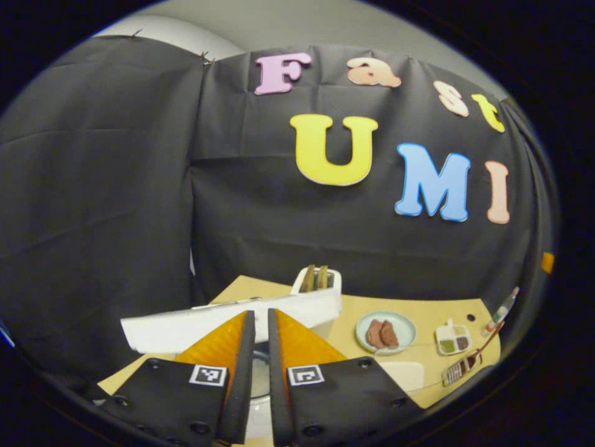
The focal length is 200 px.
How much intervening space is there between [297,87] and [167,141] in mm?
662

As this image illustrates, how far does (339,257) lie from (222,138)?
81.2cm

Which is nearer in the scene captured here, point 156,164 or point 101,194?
point 101,194

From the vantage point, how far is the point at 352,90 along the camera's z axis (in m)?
0.654

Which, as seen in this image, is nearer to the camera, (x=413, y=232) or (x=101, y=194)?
(x=101, y=194)

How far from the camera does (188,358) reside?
6.4cm

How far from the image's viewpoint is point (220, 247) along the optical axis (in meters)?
0.938

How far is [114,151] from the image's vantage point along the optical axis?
0.459 m

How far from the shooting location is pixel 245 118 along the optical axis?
30.39 inches

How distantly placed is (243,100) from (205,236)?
812mm

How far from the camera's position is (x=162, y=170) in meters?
0.692

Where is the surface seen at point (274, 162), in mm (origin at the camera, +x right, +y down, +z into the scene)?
(-87, -291, 790)

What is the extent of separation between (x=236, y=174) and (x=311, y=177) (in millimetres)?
334

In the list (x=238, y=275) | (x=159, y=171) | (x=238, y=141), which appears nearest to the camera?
(x=159, y=171)

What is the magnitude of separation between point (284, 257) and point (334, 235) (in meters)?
0.256

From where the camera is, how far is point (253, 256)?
2.985 ft

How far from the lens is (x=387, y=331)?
507mm

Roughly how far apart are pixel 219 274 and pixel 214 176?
601 mm

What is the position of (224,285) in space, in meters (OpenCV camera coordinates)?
(-0.396, 0.400, 1.002)

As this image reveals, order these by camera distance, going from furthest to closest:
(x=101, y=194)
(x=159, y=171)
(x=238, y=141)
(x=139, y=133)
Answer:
(x=238, y=141), (x=159, y=171), (x=139, y=133), (x=101, y=194)

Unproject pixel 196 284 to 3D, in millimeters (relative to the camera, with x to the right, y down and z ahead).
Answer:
(-599, 428, 1036)

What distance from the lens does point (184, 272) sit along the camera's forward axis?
0.868m
